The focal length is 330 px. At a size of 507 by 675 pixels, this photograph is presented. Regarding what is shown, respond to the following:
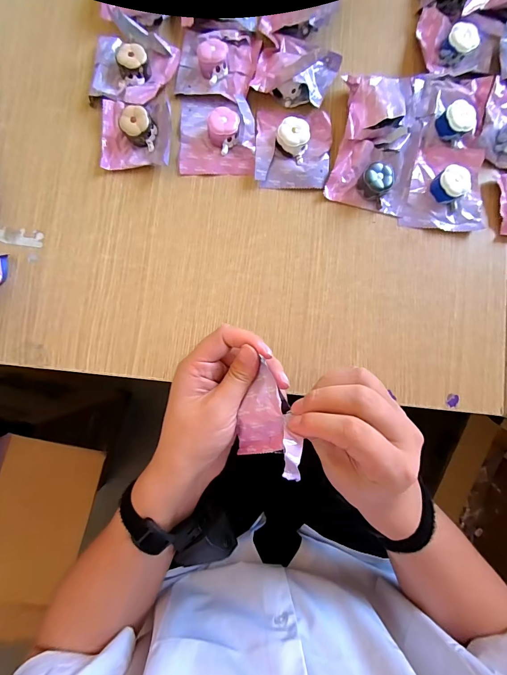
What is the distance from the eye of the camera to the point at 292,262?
1.166ft

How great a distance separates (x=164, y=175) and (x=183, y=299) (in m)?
0.140

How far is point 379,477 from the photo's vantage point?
8.58 inches

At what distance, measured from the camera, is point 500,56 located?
14.61 inches

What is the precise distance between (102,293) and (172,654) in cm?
32.8

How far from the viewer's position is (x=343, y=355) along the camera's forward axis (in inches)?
13.66

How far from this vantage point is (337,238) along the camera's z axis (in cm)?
36.0

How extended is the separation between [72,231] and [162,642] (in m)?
0.397

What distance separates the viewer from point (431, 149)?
36.9cm

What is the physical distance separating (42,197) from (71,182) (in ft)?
0.116

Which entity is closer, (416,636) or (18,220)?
(416,636)

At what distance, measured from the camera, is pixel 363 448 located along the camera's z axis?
20.9 cm

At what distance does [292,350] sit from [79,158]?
315mm

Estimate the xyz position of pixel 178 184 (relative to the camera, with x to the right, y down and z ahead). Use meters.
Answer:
(-0.083, -0.169, 0.362)

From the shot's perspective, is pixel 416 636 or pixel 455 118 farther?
pixel 455 118

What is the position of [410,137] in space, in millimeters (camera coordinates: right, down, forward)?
(169, -215, 352)

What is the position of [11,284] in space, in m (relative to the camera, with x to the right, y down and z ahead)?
(-0.258, -0.056, 0.349)

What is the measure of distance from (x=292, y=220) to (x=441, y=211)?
165mm

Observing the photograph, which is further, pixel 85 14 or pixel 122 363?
pixel 85 14

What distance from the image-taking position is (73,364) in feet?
1.119

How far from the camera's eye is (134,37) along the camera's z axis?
35.3cm
